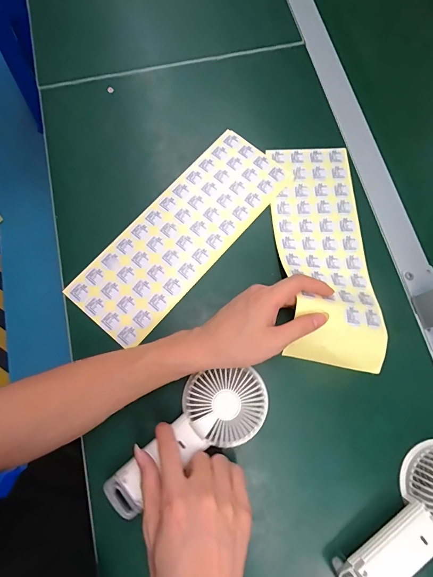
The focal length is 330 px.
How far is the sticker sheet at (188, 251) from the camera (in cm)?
40.8
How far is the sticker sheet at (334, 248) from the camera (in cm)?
39.3
